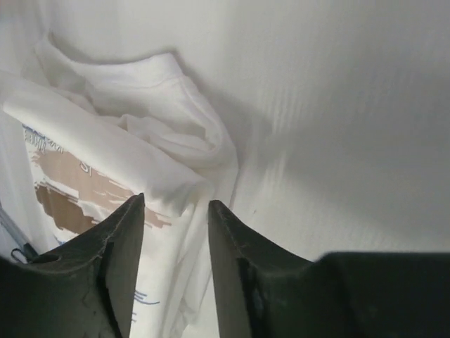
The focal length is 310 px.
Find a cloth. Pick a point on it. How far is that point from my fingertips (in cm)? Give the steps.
Where the fingertips would meet: pixel (174, 204), depth ≈ 14.9 cm
Cloth: pixel (126, 136), depth ≈ 19.0 cm
Forward = object depth - fingertip depth = 19.0 - 14.9 = 4.1 cm
Right of the fingertips ≈ -3.1 cm
Down from the fingertips ≈ -3.7 cm
Straight-line distance = √(forward² + right² + down²) = √(4.1² + (-3.1)² + (-3.7)²) = 6.3 cm
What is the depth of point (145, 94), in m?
0.215
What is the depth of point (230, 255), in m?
0.082
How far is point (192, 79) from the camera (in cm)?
18.0
